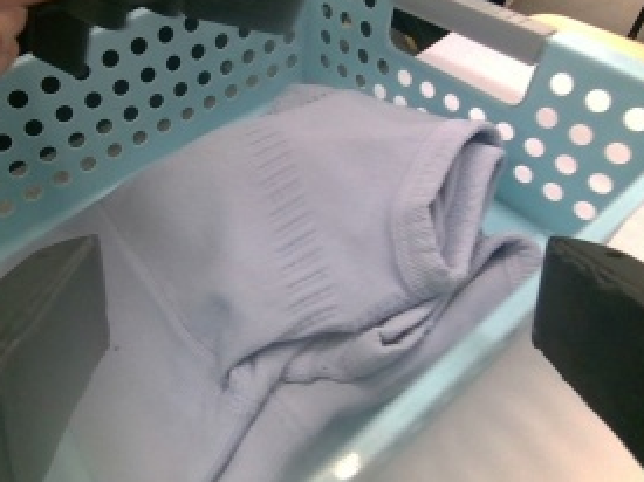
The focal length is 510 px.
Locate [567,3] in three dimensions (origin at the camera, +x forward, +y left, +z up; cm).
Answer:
(158.9, -74.3, 72.3)

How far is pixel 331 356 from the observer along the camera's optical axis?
6.48 inches

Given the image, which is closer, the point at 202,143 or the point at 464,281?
the point at 464,281

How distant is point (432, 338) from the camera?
0.166 meters

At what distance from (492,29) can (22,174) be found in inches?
8.67

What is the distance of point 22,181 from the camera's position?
228 mm

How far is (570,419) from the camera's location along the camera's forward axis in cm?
19.3

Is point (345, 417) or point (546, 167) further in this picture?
point (546, 167)

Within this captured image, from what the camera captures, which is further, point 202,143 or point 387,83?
point 387,83

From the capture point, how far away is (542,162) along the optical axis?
0.228 meters

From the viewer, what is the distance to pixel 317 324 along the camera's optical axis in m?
0.165

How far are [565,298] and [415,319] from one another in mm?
76

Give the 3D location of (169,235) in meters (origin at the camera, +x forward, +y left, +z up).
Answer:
(0.188, 0.058, 0.002)

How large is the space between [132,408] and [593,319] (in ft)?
0.472

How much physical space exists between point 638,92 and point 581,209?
55mm

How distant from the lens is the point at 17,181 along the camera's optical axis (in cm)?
22.7

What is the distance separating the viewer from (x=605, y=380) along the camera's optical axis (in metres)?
0.083

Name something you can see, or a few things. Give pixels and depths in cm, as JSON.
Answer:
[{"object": "folded lavender garment", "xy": [307, 237], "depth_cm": 17.4}]
